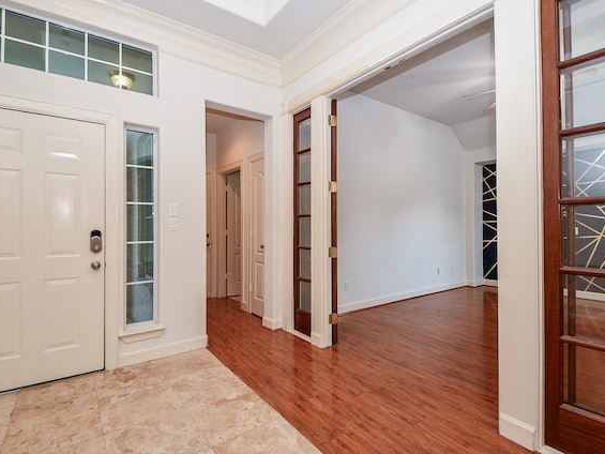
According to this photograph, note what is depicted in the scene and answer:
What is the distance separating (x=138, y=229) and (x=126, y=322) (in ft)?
2.78

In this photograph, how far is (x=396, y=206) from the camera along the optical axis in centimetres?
530

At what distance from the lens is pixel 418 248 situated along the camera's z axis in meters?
5.64

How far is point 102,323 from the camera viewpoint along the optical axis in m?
2.66

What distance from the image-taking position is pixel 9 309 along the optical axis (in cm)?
232

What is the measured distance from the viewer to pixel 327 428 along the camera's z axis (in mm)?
1943

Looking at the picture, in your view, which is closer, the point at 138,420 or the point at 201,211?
the point at 138,420

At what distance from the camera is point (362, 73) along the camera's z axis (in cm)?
277

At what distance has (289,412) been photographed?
2.11 m

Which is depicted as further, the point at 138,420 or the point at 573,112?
the point at 138,420

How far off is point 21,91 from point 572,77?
356 centimetres

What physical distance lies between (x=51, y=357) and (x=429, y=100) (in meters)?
5.50

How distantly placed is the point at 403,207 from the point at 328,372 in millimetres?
3439

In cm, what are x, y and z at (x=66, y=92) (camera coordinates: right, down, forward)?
(-189, -108, 252)

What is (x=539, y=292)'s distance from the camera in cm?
173

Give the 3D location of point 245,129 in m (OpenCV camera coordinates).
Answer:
(-0.86, -1.47, 4.78)

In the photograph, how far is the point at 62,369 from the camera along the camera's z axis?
2.50 m

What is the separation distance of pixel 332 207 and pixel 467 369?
1864mm

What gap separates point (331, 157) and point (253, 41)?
1.44 m

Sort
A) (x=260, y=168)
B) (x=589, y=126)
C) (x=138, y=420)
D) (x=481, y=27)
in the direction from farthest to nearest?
(x=260, y=168) > (x=481, y=27) > (x=138, y=420) > (x=589, y=126)

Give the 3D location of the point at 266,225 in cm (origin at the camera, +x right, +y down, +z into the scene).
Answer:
(-44, -2, 383)

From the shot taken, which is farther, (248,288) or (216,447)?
(248,288)

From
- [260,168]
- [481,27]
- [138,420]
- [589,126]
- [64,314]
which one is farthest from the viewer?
[260,168]
